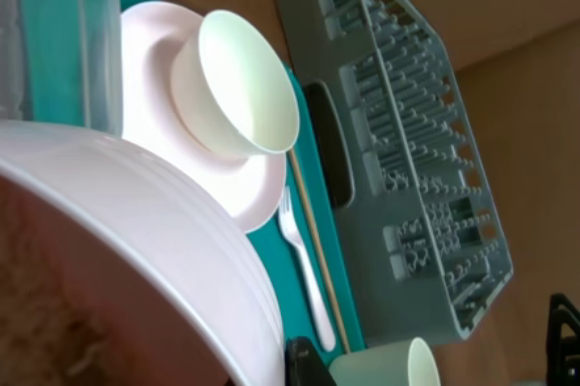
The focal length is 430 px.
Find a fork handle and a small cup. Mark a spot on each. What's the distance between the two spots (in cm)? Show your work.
Fork handle: pixel (326, 334), depth ≈ 39.9 cm
Small cup: pixel (232, 91), depth ≈ 36.2 cm
Offset across the image ≈ 23.3 cm
Depth offset = 39.9 − 36.2 = 3.7 cm
Straight-line distance = √(offset across the image² + depth offset²) = √(23.3² + 3.7²) = 23.6 cm
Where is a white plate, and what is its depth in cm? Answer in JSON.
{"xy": [242, 181], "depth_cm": 35.5}
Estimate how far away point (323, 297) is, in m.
0.427
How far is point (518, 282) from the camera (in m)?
1.007
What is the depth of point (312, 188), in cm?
46.2
